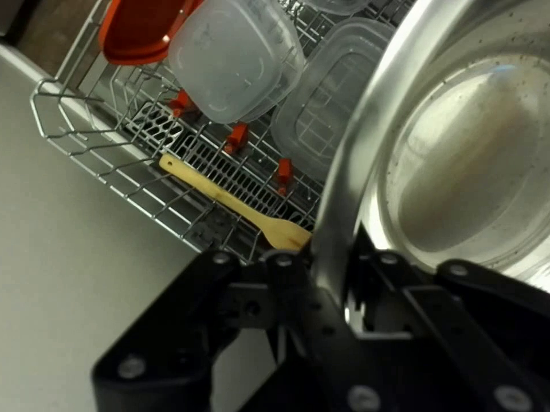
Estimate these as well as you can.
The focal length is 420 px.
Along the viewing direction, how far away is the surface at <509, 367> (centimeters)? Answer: Approximately 7.7 cm
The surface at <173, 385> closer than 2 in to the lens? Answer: No
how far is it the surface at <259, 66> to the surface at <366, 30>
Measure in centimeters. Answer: Approximately 16.0 cm
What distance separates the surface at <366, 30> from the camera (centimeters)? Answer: Approximately 56.7 cm
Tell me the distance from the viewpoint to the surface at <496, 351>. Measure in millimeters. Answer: Approximately 82 mm
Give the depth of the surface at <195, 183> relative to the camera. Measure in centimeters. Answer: Approximately 65.9 cm
